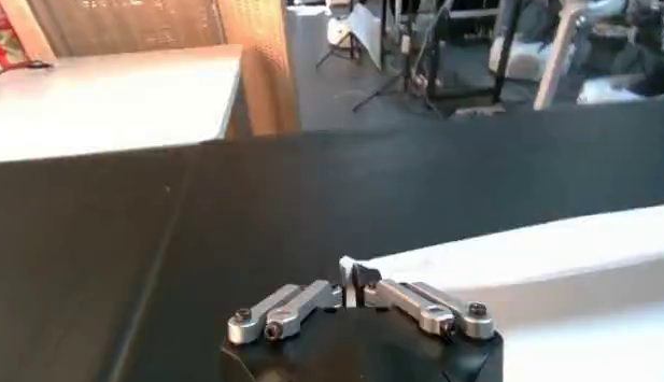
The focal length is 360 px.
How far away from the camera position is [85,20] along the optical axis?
1108 millimetres

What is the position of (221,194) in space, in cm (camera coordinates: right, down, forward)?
(-14.1, 0.4, 45.2)

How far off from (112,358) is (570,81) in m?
3.200

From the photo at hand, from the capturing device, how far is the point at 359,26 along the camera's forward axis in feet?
11.161

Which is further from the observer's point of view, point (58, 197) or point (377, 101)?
point (377, 101)

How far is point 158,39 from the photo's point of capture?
1145 millimetres

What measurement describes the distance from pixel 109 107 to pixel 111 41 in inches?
22.94

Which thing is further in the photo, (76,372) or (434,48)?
(434,48)

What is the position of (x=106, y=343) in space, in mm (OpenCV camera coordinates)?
(-189, 128, 296)

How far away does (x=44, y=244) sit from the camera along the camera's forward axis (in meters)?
0.398

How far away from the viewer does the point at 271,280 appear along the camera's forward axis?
0.338 m

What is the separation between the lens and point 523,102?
8.050 ft

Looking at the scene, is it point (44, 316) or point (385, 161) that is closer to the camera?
point (44, 316)

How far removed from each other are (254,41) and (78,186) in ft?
2.247

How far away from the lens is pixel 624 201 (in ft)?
1.281

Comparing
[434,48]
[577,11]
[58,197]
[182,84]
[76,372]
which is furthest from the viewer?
[434,48]

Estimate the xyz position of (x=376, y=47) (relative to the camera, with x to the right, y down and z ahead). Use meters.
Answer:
(0.422, -1.367, 3.379)

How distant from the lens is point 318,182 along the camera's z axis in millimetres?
458

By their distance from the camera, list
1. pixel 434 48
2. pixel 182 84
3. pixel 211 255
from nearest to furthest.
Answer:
pixel 211 255, pixel 182 84, pixel 434 48

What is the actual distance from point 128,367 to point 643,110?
746 mm

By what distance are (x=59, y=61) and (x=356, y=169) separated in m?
1.069

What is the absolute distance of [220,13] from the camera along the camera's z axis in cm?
110.2

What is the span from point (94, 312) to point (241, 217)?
16.5 centimetres
